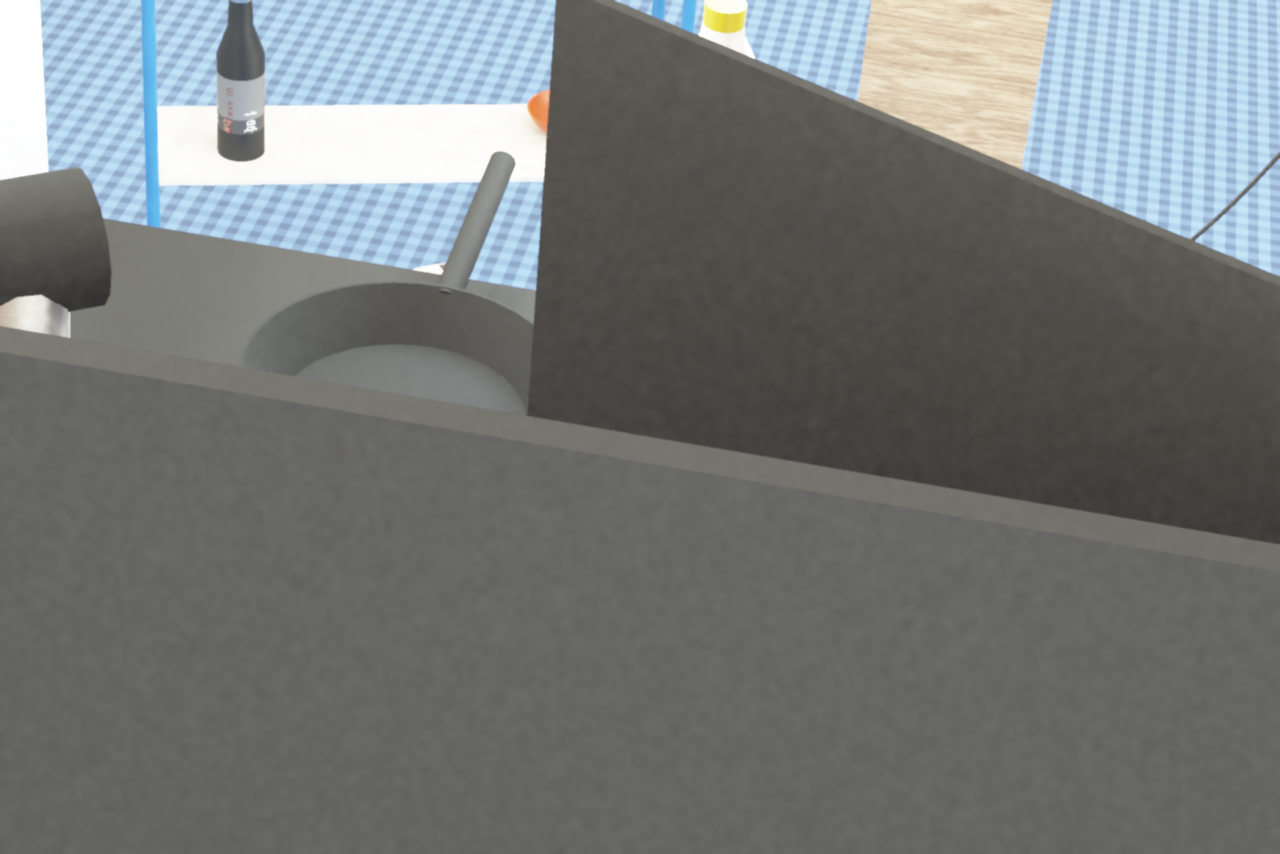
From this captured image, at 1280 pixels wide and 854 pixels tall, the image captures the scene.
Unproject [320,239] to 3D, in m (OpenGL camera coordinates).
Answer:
(-0.452, 0.266, -3.910)

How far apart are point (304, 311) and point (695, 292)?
59.6cm

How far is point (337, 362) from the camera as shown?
2.102m

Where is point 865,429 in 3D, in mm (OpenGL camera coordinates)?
(126, -1, -1538)

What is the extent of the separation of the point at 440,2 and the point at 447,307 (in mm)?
2491

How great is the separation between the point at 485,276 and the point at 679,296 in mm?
2301

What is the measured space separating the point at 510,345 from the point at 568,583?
2.765 ft

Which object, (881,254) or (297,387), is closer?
(297,387)

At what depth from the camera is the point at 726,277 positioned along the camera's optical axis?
1.552m

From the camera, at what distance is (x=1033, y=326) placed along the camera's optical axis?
4.708 feet

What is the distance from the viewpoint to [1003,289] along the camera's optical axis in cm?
143.6

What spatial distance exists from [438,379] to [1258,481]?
845mm

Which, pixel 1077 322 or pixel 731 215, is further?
pixel 731 215

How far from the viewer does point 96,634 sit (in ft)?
4.409

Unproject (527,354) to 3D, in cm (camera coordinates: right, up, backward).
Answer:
(-8.5, 5.5, -208.9)

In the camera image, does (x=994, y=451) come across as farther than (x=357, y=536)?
Yes

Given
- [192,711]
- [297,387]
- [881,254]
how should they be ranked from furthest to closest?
[881,254] → [192,711] → [297,387]

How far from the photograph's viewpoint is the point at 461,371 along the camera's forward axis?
2105mm

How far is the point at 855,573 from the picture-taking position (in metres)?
1.240

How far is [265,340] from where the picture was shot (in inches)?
81.12

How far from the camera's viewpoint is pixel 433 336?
6.981 ft

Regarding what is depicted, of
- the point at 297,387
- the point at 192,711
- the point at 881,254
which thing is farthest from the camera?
the point at 881,254

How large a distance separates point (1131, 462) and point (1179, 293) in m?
0.107
